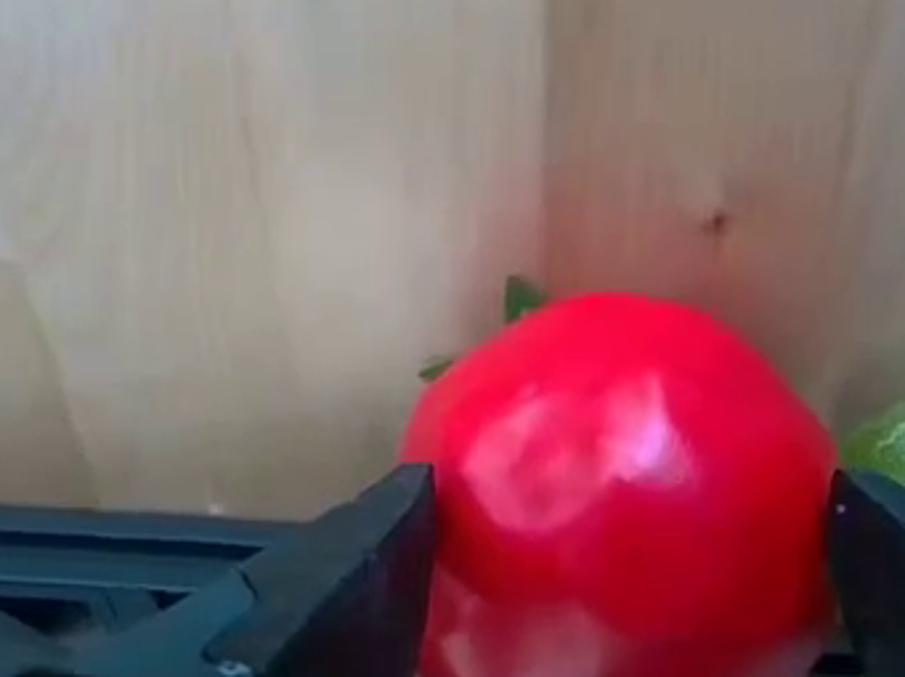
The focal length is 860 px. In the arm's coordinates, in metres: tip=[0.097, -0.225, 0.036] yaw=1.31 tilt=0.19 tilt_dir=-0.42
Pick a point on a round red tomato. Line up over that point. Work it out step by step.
Round red tomato: pixel (619, 526)
Spot straight below the gripper: (607, 504)
Offset right in the picture ≈ 0.001 m
Offset up in the picture ≈ 0.003 m
Picture right, in the arm's axes = (cos(yaw), sin(yaw)) = (cos(1.31), sin(1.31)) = (0.258, 0.966)
Picture up, in the arm's axes = (-sin(yaw), cos(yaw)) = (-0.966, 0.258)
Move = offset right × picture right + offset up × picture up = 0.001 × (0.258, 0.966) + 0.003 × (-0.966, 0.258) = (-0.003, 0.002) m
Target = tip + move = (0.097, -0.225) + (-0.003, 0.002) = (0.094, -0.223) m
Length of the move = √((-0.003)² + 0.002²) = 0.004 m
Lined up before the move (within 0.02 m)? 0.004 < 0.02, so yes
